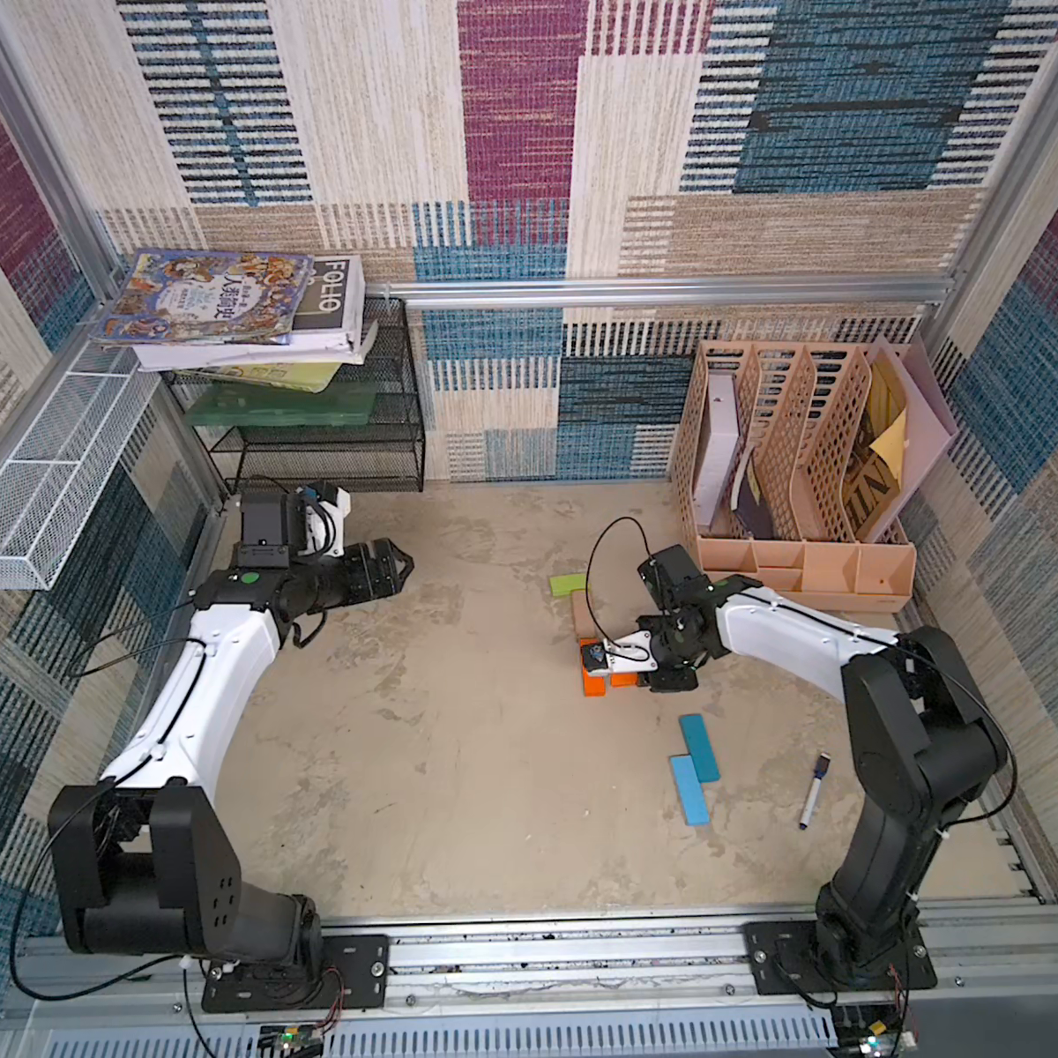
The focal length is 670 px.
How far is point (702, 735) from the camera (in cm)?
92.4
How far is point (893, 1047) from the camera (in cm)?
69.4
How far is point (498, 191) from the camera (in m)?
0.864
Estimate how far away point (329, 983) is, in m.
0.740
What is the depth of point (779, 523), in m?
1.127
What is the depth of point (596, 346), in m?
1.061
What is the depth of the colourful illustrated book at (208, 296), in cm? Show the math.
Edges: (113, 294), (304, 298)
True span ≈ 23.7 cm
Span in pixels = √((304 - 113)² + (298 - 294)²) = 191 px
Distance = focal length · true span / span in pixels = 670 · 23.7 / 191 = 83.1 cm
